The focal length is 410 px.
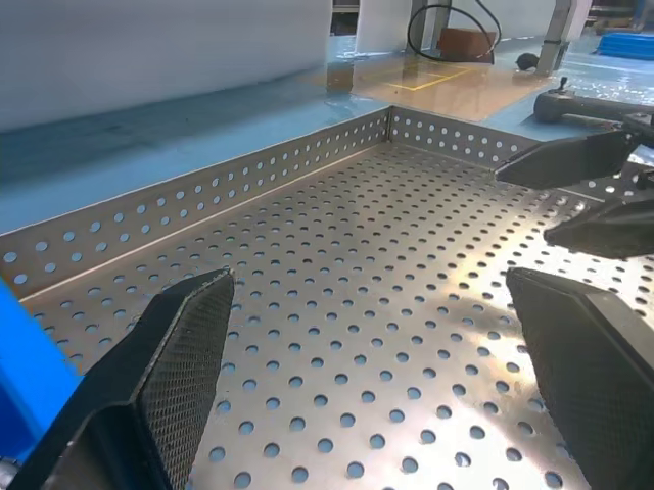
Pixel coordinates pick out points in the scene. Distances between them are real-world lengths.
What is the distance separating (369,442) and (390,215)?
19.1 cm

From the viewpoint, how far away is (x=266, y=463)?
14.9 centimetres

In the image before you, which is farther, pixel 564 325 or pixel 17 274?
pixel 17 274

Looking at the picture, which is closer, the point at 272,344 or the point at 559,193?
the point at 272,344

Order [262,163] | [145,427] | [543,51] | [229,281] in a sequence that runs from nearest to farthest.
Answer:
[145,427], [229,281], [262,163], [543,51]

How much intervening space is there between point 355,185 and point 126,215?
0.192 meters

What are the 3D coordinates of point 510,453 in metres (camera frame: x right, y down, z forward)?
(0.074, 0.083, 0.156)

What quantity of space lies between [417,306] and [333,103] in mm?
449

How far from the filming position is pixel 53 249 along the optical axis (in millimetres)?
229

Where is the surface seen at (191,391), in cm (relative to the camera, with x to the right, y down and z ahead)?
(-2.6, 2.8, 7.5)

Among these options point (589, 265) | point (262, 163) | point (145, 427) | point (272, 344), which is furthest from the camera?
point (262, 163)

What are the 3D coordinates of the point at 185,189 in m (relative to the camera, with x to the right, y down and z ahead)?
(-0.101, -0.041, 0.283)

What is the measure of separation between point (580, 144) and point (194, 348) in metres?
0.229

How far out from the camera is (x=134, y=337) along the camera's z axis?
6.7cm

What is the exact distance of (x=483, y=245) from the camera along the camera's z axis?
0.925ft

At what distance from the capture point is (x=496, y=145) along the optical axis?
0.389 metres

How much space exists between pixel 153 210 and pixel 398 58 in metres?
0.858

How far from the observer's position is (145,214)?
0.873 feet

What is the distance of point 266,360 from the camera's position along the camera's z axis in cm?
19.2

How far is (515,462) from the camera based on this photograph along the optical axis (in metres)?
0.152

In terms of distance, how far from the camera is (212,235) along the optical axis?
28.6 centimetres

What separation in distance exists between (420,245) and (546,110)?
413 mm

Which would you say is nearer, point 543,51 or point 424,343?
point 424,343
